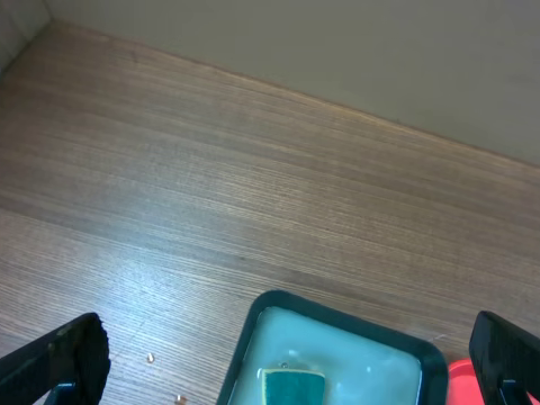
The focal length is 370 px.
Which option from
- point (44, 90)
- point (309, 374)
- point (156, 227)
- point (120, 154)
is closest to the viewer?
point (309, 374)

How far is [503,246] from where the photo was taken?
40.8cm

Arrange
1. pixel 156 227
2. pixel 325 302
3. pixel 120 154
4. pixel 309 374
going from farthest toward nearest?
pixel 120 154, pixel 156 227, pixel 325 302, pixel 309 374

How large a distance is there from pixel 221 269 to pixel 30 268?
0.631 ft

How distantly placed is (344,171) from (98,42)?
390mm

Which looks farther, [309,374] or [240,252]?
[240,252]

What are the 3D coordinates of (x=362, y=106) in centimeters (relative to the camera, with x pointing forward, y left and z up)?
(48.3, -12.5, 12.9)

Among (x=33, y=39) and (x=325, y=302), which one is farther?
(x=33, y=39)

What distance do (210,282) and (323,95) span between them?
285mm

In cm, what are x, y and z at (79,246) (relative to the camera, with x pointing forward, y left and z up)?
(39.5, 20.1, -4.7)

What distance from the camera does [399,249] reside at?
15.89 inches

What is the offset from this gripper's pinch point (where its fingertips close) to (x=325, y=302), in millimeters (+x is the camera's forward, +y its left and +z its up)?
(281, -54, -69)

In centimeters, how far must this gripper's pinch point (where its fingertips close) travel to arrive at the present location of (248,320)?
27.8

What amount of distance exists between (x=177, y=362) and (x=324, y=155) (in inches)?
11.10

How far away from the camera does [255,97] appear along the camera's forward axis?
491mm

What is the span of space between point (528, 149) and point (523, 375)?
0.48m

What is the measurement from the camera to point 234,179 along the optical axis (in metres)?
0.44

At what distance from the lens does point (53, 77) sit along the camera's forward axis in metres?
0.49

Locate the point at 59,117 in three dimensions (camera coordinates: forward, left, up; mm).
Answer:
(466, 262, 106)

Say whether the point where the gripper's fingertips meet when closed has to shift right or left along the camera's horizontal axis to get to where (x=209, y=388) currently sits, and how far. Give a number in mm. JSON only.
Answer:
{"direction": "left", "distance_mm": 60}

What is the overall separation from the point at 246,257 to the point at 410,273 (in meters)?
0.18

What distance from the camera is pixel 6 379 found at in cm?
6.6

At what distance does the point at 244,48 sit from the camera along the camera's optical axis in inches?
18.44

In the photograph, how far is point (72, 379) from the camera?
0.276 feet

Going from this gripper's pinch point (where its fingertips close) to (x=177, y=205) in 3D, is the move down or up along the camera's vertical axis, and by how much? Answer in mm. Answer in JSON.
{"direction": "up", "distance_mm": 31}

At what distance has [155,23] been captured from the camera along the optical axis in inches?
18.93
